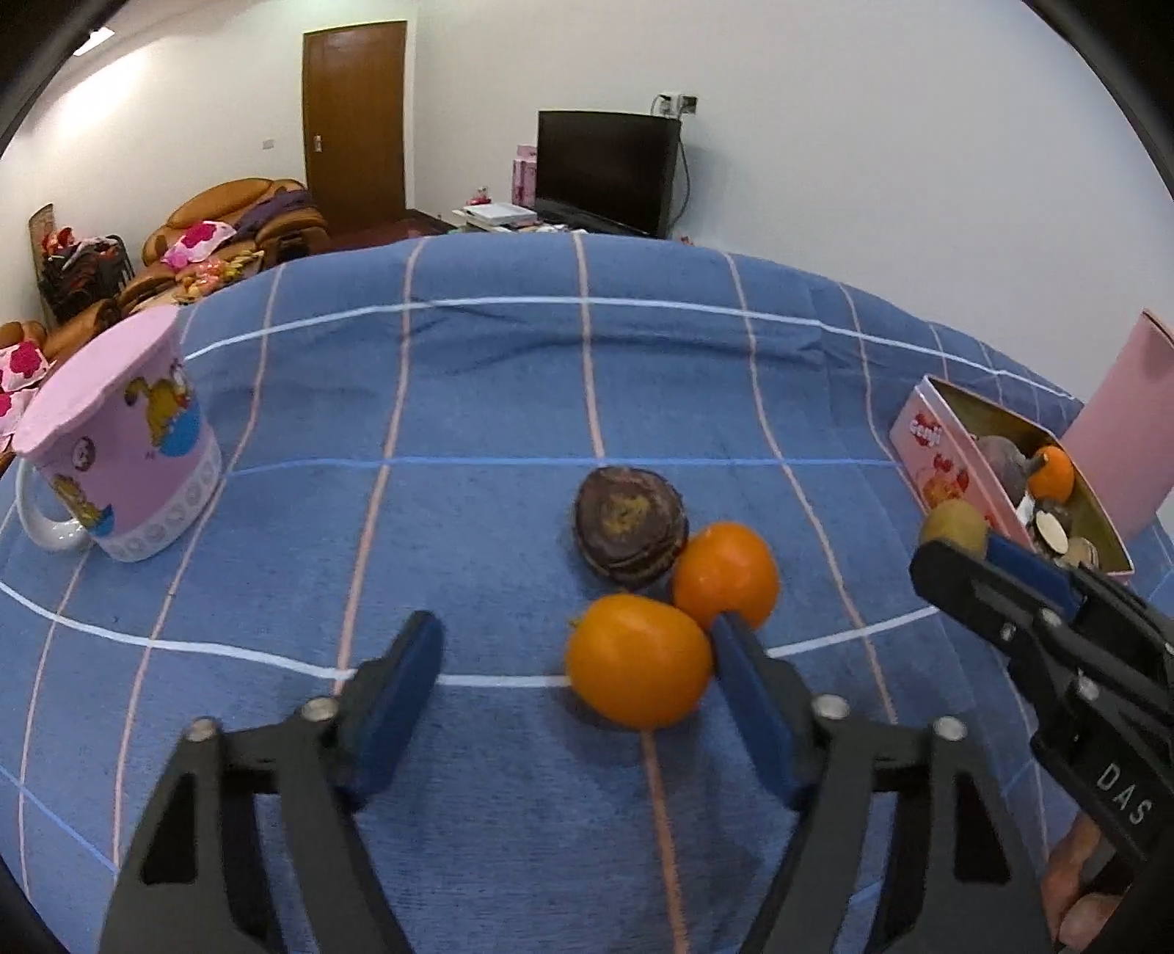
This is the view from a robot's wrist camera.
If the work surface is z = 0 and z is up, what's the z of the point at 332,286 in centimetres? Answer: 4.5 centimetres
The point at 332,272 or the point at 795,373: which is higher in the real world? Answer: The point at 332,272
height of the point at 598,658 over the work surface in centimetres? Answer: 2.6 centimetres
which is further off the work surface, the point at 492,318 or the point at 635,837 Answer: The point at 492,318
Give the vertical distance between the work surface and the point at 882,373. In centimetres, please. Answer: 2.7 centimetres
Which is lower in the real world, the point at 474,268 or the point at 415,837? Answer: The point at 415,837
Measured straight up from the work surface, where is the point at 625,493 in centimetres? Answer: 2.2 centimetres
